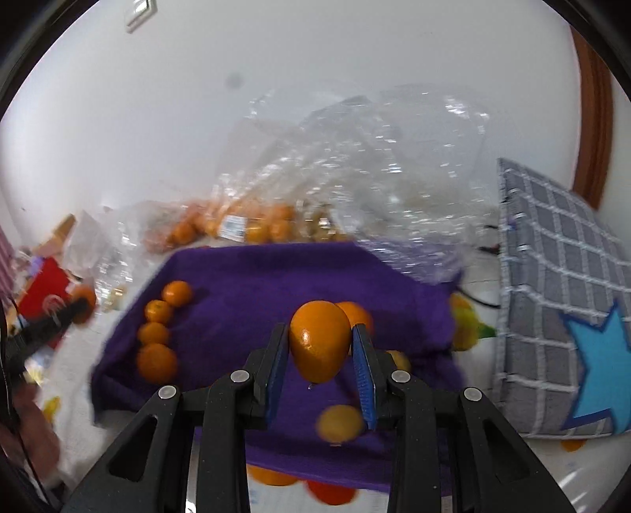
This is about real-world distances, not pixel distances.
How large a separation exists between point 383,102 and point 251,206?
0.841 feet

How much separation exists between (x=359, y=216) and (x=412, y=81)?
23.3 cm

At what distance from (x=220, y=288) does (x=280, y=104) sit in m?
0.286

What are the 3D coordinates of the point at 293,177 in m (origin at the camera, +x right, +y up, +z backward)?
(-0.039, 0.133, -0.339)

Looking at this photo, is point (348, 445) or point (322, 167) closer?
point (348, 445)

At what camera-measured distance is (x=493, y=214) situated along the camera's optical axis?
0.967 feet

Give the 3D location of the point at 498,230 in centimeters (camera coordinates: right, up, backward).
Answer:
(24.0, 5.0, -26.0)

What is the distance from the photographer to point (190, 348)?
20.9cm

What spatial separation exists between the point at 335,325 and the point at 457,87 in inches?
14.78

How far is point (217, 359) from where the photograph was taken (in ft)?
0.648

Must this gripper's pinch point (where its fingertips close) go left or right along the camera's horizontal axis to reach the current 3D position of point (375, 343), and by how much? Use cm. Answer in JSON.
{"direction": "right", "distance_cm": 4.4}

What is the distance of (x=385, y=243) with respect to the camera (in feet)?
0.739

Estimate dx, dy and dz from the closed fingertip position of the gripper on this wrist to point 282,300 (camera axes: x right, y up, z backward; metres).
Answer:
(-0.039, 0.004, -0.115)

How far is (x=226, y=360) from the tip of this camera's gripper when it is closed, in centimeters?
11.7

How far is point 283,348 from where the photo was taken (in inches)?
3.93

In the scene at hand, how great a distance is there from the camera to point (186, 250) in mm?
298

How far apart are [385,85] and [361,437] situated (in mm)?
404

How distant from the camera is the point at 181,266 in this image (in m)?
0.293

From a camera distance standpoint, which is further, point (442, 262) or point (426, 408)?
point (442, 262)

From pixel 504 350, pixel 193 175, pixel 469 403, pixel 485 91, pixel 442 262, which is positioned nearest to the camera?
pixel 469 403

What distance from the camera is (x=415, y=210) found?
0.233 meters

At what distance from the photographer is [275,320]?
0.225 m

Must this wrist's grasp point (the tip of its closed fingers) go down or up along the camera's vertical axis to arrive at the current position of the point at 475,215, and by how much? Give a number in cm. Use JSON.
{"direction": "up", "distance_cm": 8.6}

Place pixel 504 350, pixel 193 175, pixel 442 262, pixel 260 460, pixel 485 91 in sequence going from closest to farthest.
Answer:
1. pixel 260 460
2. pixel 504 350
3. pixel 442 262
4. pixel 485 91
5. pixel 193 175

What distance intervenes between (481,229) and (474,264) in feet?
0.206

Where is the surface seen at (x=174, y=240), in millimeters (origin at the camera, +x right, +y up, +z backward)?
(-259, 48, -377)

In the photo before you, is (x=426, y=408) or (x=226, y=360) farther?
(x=226, y=360)
